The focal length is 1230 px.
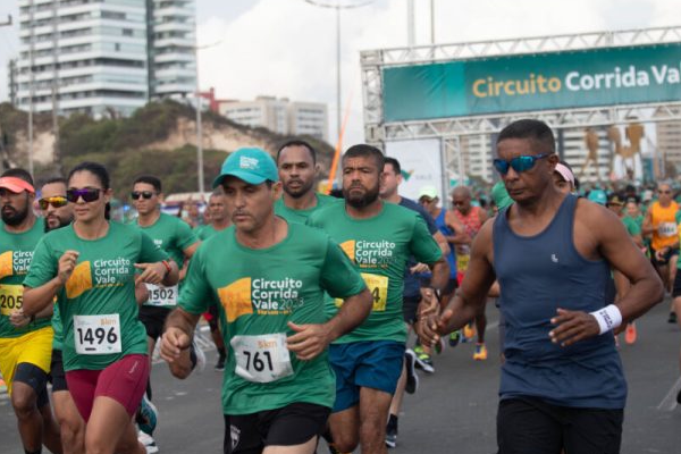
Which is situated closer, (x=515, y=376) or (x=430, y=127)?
(x=515, y=376)

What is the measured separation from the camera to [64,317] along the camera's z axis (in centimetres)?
690

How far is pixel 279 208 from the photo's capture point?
27.9 feet

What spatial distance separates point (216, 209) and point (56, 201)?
19.0 feet

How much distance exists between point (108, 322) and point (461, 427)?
416 cm

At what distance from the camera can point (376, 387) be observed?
275 inches

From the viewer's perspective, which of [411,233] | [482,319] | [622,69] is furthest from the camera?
[622,69]

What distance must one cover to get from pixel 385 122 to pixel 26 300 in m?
25.1

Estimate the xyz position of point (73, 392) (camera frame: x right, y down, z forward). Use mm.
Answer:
(-1487, 919, 6866)

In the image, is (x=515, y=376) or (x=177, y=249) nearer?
(x=515, y=376)

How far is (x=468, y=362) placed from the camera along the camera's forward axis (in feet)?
47.5

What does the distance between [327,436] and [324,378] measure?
5.09 feet

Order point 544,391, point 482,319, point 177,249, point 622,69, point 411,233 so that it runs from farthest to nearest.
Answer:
point 622,69 → point 482,319 → point 177,249 → point 411,233 → point 544,391

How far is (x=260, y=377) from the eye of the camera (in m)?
5.36

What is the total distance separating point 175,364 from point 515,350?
4.81 feet

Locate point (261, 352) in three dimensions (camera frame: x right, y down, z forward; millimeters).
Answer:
(-343, 546, 5355)

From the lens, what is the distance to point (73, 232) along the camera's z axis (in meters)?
7.04

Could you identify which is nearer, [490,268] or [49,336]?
[490,268]

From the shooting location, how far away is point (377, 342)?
719cm

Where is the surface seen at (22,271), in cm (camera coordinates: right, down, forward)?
(-214, 30, 831)

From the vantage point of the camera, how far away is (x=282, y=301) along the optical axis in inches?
213

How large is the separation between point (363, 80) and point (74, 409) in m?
25.1

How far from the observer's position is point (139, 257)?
718 cm
